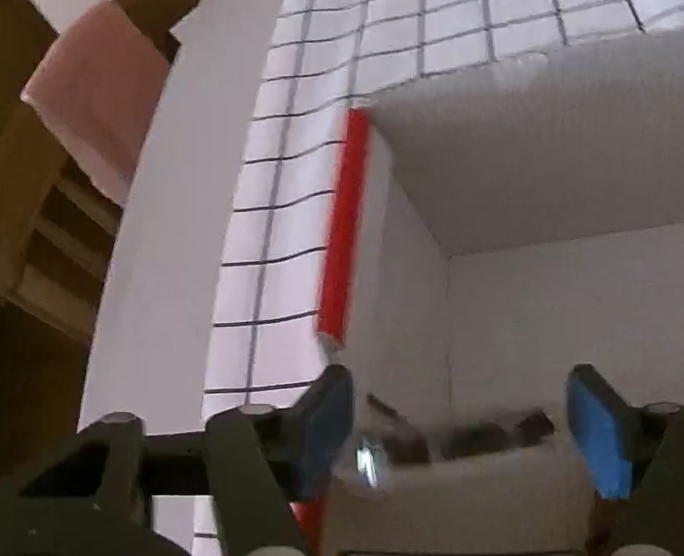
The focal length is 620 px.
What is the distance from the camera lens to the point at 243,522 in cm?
7.3

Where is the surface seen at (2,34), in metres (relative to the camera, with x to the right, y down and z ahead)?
(-1.393, -0.902, 2.077)

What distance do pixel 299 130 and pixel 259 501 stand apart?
13.56 inches

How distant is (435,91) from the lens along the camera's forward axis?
213 mm

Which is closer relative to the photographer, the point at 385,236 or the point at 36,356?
the point at 385,236

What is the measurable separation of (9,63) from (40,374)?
1273 mm

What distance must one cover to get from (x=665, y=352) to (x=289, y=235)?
212mm

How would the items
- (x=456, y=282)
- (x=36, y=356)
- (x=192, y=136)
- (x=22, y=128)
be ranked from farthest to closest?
(x=36, y=356) → (x=22, y=128) → (x=192, y=136) → (x=456, y=282)

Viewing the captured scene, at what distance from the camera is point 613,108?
203 millimetres

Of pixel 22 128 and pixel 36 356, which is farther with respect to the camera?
pixel 36 356

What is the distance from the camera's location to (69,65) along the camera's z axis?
60.5 cm

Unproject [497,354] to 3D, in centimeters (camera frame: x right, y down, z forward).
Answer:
(6.7, 3.4, 26.4)

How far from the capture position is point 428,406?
241 millimetres

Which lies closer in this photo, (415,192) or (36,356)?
(415,192)

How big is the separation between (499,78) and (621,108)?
0.154ft

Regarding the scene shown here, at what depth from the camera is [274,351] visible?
321 millimetres

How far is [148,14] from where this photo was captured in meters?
0.646

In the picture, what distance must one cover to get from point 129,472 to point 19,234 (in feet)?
1.945

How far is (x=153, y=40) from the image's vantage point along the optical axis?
66.4 cm

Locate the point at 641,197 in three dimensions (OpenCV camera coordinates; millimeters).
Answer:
(125, -33, 240)

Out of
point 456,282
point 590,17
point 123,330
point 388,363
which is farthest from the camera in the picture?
point 123,330

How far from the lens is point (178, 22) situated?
68.6cm

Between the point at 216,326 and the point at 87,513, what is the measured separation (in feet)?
0.907
